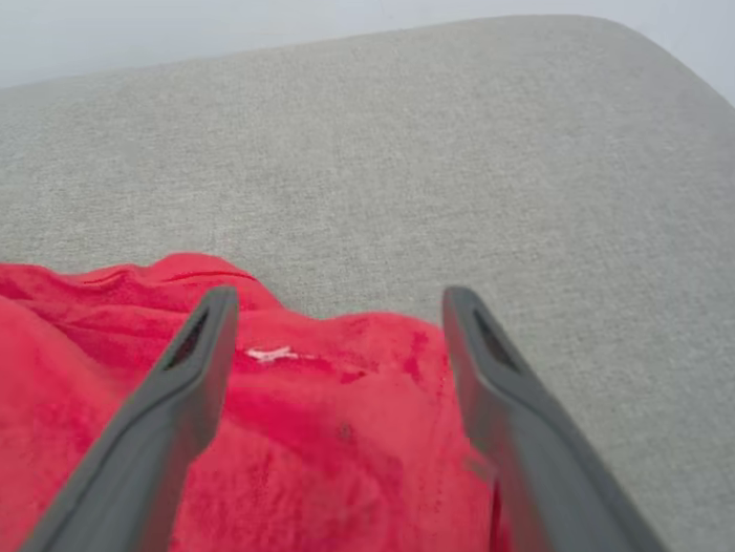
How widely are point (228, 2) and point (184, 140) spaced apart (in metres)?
0.32

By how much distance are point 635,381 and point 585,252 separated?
64mm

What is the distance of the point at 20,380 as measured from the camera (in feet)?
0.52

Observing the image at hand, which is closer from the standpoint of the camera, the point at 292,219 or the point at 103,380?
the point at 103,380

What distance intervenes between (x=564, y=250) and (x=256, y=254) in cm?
14.1

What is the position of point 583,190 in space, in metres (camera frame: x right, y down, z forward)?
(0.108, -0.044, 0.265)

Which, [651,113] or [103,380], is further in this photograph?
[651,113]

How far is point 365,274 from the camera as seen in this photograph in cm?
22.8

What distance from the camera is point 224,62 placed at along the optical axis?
0.39 metres

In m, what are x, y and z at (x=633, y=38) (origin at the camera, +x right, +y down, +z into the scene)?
(0.203, -0.182, 0.398)

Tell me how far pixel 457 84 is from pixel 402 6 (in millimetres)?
289

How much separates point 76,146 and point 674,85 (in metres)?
0.38

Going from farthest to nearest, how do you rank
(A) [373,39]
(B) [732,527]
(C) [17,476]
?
(A) [373,39], (B) [732,527], (C) [17,476]

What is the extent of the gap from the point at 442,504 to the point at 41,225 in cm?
23.7

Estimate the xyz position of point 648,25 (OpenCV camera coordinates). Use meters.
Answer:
(0.336, -0.301, 0.625)

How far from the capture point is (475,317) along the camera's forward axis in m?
0.10

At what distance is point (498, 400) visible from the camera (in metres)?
0.08

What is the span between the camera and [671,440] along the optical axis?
183 millimetres

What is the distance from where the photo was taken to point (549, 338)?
0.21m

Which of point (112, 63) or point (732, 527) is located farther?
point (112, 63)

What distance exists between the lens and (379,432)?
15.8cm

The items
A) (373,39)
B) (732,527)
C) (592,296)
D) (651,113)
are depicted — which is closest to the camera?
(732,527)

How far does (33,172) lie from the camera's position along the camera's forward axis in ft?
0.94
